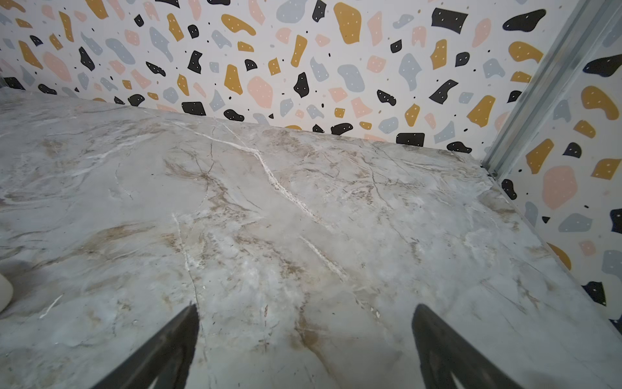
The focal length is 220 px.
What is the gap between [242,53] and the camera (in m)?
0.436

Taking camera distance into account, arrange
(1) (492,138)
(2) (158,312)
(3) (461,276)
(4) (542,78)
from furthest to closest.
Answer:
(1) (492,138)
(4) (542,78)
(3) (461,276)
(2) (158,312)

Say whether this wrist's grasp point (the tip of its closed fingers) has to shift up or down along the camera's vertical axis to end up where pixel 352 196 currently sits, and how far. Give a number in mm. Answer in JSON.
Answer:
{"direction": "up", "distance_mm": 44}

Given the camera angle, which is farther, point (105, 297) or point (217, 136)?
point (217, 136)

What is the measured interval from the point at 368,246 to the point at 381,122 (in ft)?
0.988

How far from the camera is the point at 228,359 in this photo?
0.162 metres

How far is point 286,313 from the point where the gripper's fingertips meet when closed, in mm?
107

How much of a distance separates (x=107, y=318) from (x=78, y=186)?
0.213 meters

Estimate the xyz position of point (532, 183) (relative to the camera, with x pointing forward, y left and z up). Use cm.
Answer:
(38.1, -39.7, 1.3)

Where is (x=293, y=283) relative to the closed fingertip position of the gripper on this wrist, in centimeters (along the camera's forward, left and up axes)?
(11.5, 1.1, -3.2)

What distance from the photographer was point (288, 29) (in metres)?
0.400

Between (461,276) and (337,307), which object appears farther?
(461,276)

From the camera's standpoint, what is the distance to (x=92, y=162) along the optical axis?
335 mm

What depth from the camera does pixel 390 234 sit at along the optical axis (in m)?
0.266

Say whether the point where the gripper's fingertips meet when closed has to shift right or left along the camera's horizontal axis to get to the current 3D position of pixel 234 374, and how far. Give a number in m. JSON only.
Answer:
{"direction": "left", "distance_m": 0.050}

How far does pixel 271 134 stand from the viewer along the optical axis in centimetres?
44.9

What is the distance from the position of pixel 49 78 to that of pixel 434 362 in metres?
0.884

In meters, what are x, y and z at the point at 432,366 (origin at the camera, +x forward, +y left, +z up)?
(0.082, -0.047, -0.061)

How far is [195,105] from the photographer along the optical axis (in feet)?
1.689

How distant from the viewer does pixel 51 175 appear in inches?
12.04

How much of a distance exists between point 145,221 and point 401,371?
29.1 cm

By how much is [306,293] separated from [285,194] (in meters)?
0.139

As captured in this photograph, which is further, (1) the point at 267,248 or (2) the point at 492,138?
(2) the point at 492,138

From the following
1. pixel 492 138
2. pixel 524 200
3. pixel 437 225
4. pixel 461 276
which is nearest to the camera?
pixel 461 276

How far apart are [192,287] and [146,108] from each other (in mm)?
488

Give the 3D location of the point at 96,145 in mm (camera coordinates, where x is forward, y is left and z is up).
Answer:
(372, 359, 74)

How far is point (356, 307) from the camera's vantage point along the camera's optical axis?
197 millimetres
